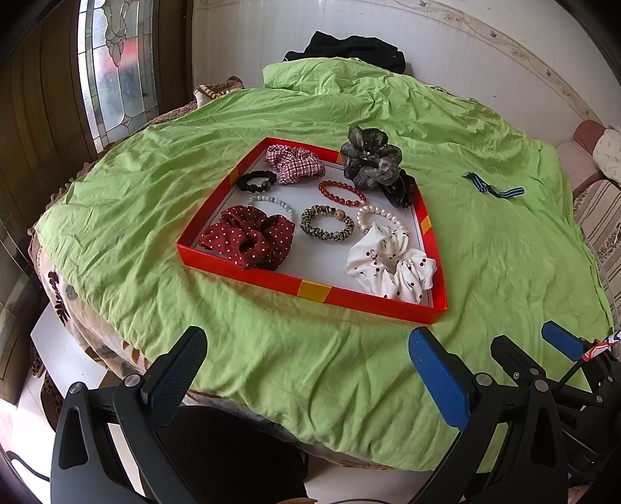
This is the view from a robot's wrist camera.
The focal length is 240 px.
**How much distance separates the camera from point (226,147)? I need it in metres.**
0.367

**How far do you reckon point (300,259) is from point (226,147)? I need it in metres.**
0.270

**Which is the more faraway one, point (403,380) or point (300,259)?**
point (300,259)

